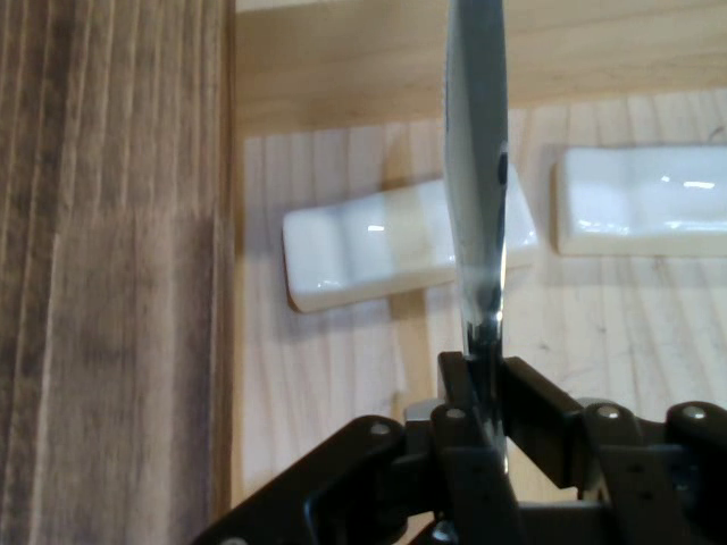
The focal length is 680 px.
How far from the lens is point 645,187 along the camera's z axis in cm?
28.3

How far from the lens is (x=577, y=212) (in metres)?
0.281

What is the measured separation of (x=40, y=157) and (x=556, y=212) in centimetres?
20.5

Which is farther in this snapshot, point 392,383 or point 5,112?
point 392,383

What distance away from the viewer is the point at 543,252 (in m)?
0.299

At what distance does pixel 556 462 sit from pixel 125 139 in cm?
15.6

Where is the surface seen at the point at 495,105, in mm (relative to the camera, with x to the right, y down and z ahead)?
(31, -39, 161)

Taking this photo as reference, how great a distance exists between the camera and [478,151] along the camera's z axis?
165 mm

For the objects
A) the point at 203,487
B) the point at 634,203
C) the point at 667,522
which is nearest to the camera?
the point at 667,522

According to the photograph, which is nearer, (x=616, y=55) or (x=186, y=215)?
(x=186, y=215)

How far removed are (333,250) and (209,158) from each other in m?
0.093

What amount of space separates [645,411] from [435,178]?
0.133 m

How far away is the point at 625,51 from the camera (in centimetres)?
28.5

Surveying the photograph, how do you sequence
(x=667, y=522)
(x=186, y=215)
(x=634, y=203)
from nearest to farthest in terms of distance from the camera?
(x=667, y=522) → (x=186, y=215) → (x=634, y=203)

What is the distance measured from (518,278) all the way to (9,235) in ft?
0.641

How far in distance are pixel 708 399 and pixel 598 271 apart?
0.065 m

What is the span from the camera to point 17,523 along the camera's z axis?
0.599 ft

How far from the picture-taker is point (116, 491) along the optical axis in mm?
182

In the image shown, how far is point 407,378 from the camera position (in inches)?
11.48

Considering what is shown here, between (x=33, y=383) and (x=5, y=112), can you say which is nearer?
(x=33, y=383)

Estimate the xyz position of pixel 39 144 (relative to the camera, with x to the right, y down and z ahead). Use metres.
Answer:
(-0.102, -0.040, 0.217)

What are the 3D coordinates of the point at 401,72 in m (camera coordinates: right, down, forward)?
(0.016, -0.085, 0.291)

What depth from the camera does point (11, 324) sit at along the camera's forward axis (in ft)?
0.656
